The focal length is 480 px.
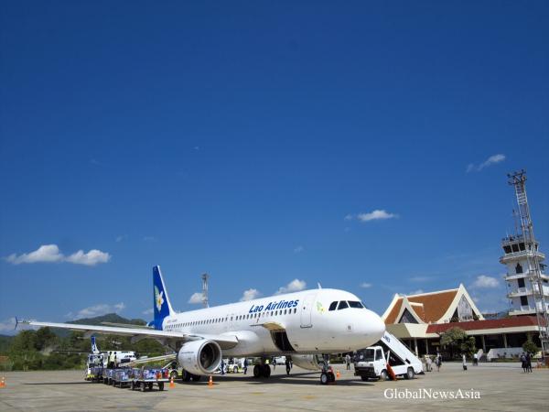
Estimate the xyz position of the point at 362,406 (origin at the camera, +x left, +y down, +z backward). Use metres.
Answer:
(-2.53, 5.73, -13.89)

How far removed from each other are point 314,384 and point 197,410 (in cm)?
1001

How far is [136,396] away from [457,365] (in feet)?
118

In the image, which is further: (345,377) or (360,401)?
(345,377)

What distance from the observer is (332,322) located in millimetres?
21547

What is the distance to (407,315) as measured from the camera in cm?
6731

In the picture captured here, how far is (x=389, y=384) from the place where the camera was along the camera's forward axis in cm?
2167

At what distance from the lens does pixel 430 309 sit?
6906cm

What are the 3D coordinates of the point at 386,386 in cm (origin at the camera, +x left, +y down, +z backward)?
(-479, 772, -2069)

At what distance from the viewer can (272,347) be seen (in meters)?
25.2

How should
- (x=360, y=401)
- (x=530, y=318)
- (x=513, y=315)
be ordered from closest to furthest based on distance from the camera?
(x=360, y=401) < (x=530, y=318) < (x=513, y=315)

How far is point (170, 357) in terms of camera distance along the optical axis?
32.5 m

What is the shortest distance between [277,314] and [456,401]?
37.5 feet

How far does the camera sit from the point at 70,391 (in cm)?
2292

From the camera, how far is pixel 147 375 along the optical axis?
21.7 meters

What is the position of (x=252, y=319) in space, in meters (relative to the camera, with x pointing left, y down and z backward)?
(1.18, 6.21, -26.62)

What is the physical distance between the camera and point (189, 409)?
1414 cm

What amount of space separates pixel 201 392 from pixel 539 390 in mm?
13316

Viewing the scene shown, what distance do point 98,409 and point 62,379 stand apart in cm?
2609

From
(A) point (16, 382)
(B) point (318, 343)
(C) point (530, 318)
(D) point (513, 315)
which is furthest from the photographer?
(D) point (513, 315)

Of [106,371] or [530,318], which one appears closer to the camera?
[106,371]

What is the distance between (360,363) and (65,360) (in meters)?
65.9

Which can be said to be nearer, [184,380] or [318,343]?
[318,343]
